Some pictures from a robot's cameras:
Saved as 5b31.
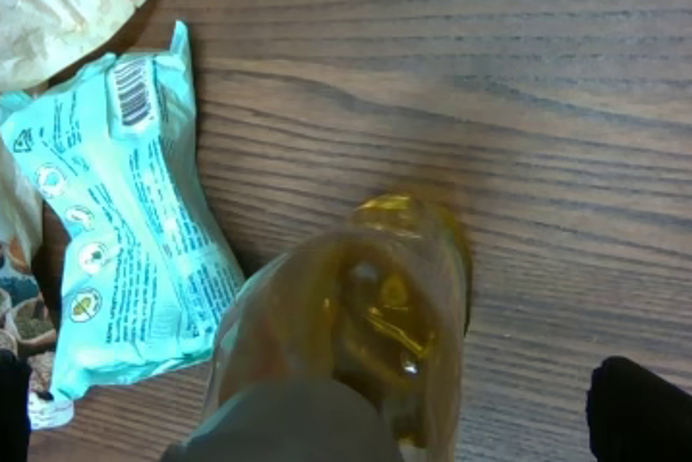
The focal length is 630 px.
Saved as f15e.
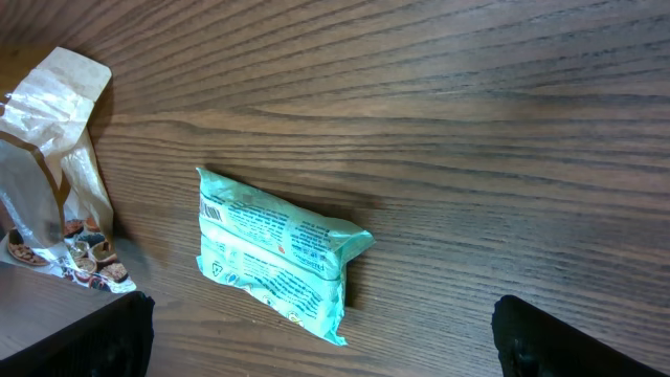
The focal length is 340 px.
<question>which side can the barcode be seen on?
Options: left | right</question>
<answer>left</answer>
